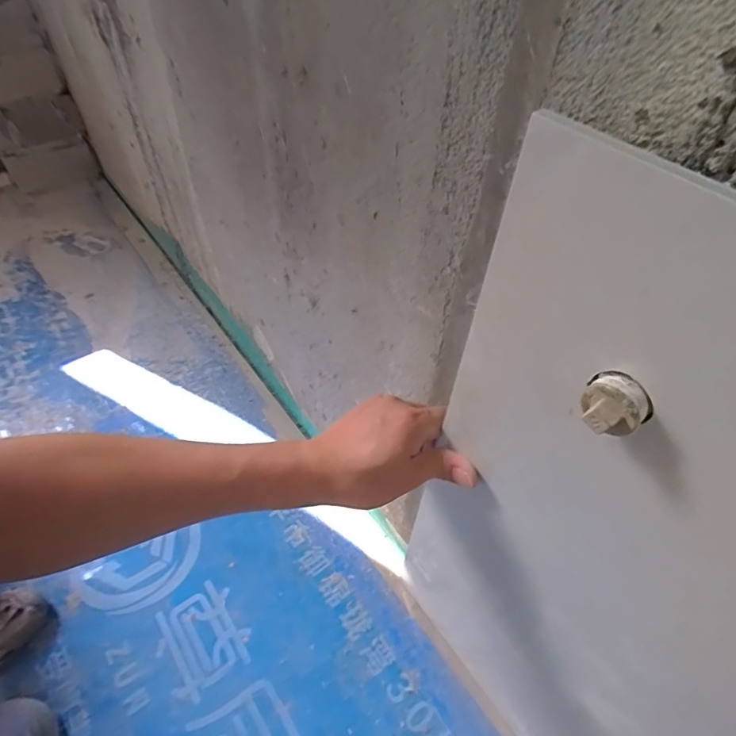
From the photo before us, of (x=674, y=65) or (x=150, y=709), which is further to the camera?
(x=150, y=709)

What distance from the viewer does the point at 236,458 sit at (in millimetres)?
325

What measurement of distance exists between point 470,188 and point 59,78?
1187 millimetres

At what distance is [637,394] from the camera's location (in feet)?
0.655

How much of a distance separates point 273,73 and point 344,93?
99 millimetres

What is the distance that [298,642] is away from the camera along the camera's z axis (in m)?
0.577

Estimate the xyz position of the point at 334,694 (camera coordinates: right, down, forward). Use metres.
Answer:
(-0.040, 0.383, 0.548)

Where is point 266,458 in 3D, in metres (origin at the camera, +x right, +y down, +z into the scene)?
(-0.071, 0.064, 0.329)

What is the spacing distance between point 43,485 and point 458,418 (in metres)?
0.263

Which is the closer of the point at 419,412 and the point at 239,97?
the point at 419,412

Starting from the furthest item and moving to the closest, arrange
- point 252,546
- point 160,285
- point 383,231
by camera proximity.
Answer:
1. point 160,285
2. point 252,546
3. point 383,231

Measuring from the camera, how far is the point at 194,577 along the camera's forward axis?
62.1 cm

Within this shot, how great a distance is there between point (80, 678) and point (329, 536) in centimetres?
32.9

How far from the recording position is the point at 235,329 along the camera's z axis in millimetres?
862

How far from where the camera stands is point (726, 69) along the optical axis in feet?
0.502

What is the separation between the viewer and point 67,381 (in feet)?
2.718

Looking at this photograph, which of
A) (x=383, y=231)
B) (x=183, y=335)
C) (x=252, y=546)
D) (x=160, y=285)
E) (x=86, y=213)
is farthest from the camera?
(x=86, y=213)

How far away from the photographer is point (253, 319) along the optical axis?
0.738 metres

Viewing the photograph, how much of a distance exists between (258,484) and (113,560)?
44.6 centimetres

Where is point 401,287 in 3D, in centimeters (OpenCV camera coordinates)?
(2.6, -6.3, 36.3)

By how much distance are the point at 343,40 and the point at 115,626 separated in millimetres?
670

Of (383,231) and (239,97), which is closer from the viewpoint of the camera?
(383,231)

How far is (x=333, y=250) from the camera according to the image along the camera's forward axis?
42.8 cm
